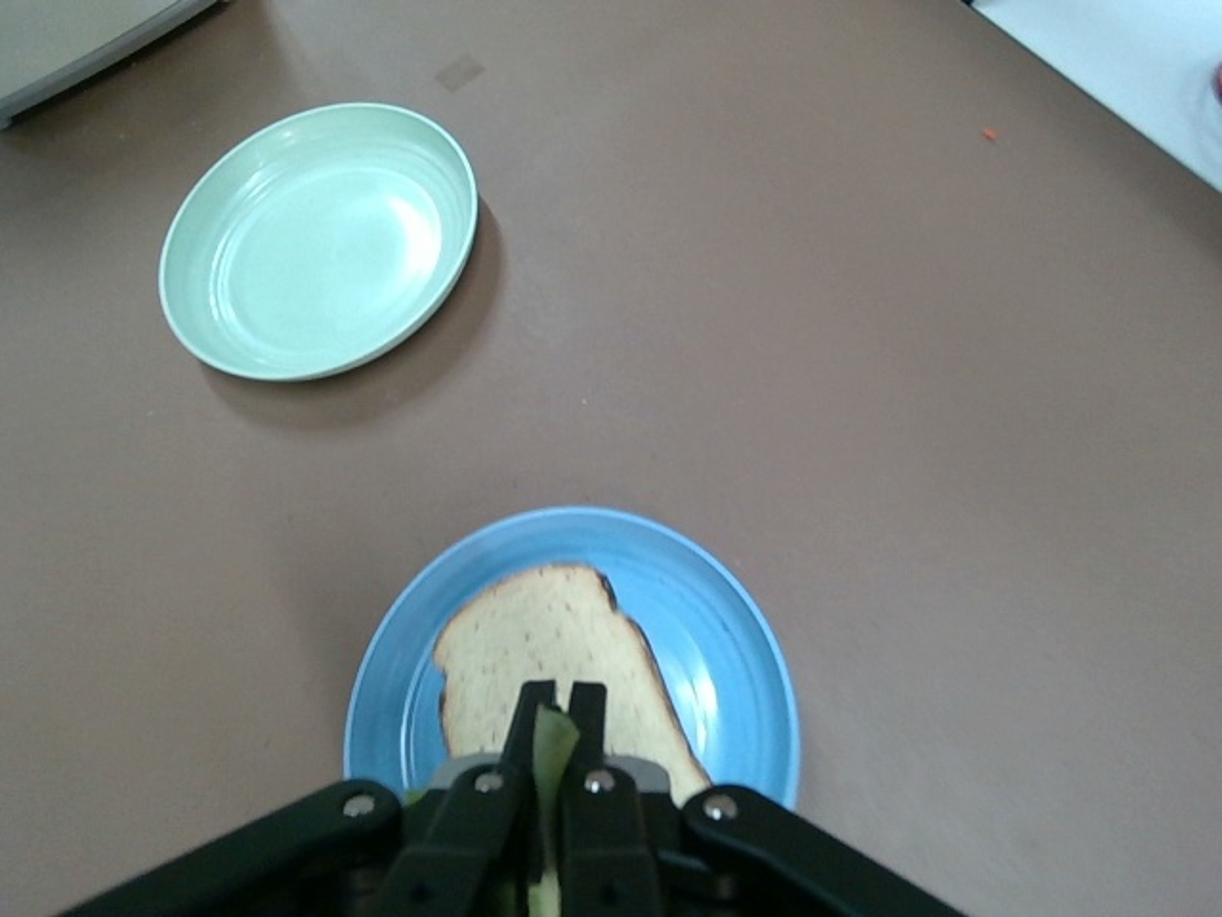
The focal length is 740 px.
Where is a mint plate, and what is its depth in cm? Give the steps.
Location: (319, 237)
Opposite edges: (167, 319), (471, 167)
Size in the image = √((471 - 167)² + (319 - 167)²) = 340 px
True size ≈ 19.9 cm
Distance = focal length · true size / size in the image = 740 · 19.9 / 340 = 43.3 cm
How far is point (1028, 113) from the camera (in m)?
0.432
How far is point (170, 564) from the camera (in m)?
0.396
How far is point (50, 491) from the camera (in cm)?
42.4
